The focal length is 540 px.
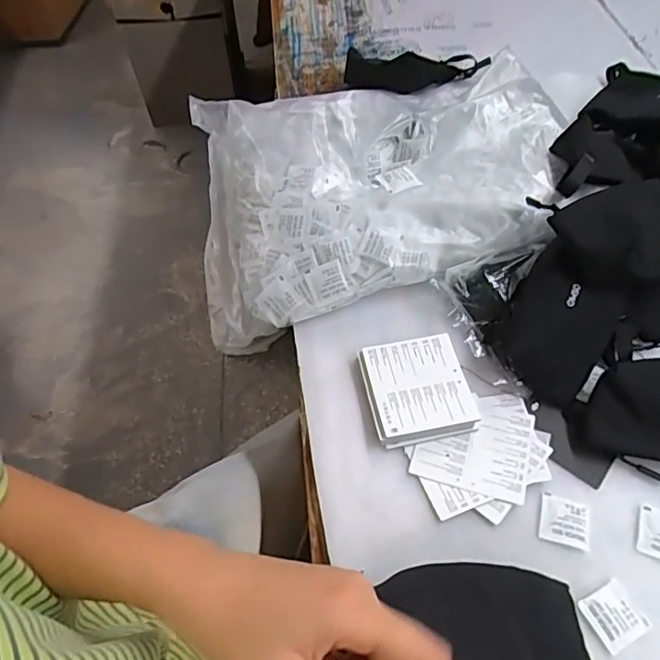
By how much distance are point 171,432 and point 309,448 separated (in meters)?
0.918

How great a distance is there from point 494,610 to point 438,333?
0.873 feet

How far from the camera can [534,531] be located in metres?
0.450

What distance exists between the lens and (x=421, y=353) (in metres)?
0.539

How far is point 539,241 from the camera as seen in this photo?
575mm

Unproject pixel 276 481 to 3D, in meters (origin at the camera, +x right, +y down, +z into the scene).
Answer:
(-0.055, 0.156, 0.554)

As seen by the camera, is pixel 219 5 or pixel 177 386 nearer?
pixel 177 386

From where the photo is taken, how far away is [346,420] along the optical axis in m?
0.504

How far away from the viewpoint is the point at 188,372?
1440 mm

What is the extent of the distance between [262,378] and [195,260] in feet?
1.653

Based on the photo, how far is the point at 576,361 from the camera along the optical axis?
51.3 centimetres

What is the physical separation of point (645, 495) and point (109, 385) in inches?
49.52

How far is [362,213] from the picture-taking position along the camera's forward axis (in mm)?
580

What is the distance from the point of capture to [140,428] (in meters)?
1.341

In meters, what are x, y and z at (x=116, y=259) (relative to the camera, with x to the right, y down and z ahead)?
(-0.688, -0.228, 1.732)

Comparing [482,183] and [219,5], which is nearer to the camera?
[482,183]

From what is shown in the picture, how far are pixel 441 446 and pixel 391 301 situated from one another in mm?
165

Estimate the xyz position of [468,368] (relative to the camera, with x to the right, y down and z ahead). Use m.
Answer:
(0.139, 0.039, 0.541)

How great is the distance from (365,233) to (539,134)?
0.870 ft

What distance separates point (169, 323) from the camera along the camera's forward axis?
1.518 m

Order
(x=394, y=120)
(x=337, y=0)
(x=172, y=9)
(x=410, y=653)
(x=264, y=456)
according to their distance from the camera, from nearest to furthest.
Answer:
(x=410, y=653) < (x=264, y=456) < (x=394, y=120) < (x=337, y=0) < (x=172, y=9)

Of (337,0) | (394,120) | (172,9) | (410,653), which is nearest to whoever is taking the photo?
(410,653)
